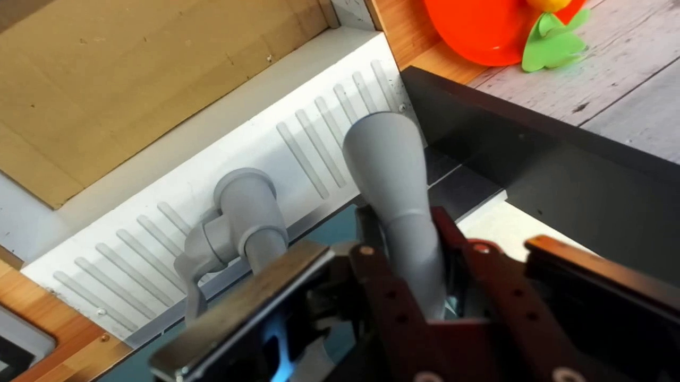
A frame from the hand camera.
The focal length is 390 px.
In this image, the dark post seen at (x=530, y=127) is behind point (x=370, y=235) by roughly 6.5 cm.
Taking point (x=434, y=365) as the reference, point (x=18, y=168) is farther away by 26.2 cm.
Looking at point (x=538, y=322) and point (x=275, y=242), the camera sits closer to point (x=538, y=322).
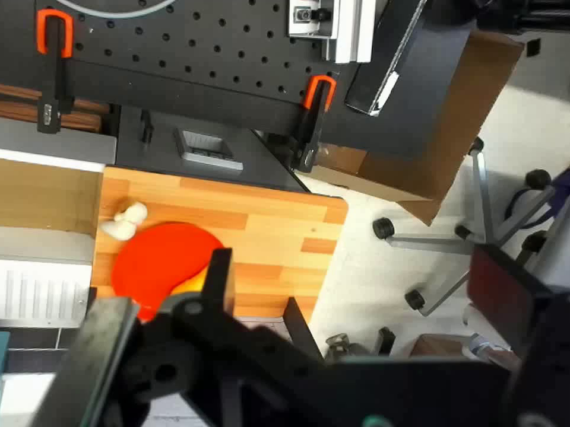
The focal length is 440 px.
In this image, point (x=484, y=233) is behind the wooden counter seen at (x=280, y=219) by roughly 76.2 cm.
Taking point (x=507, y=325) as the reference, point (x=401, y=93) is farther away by 41.6 cm.
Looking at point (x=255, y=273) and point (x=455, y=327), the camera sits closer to point (x=255, y=273).
